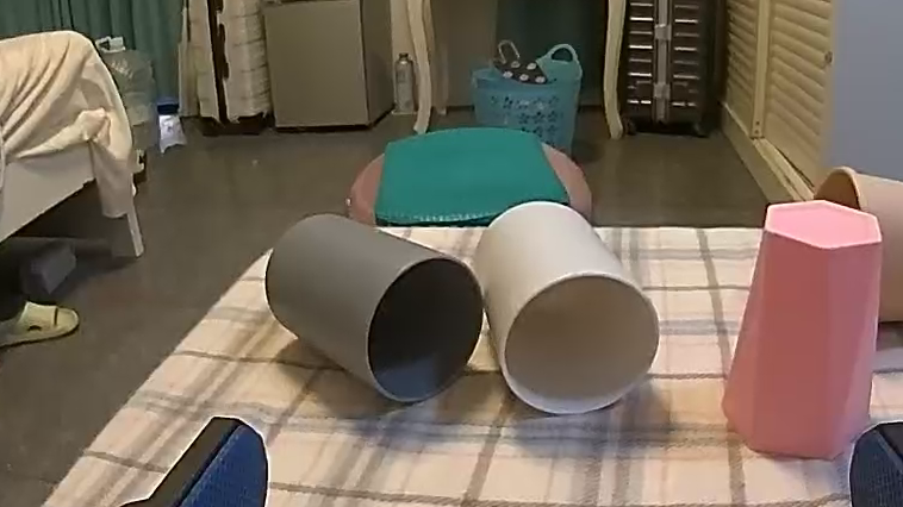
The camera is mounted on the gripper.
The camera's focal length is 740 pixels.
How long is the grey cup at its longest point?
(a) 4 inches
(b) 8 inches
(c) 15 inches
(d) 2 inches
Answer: a
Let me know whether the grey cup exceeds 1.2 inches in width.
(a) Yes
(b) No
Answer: a
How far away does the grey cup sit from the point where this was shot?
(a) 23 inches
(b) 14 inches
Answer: b
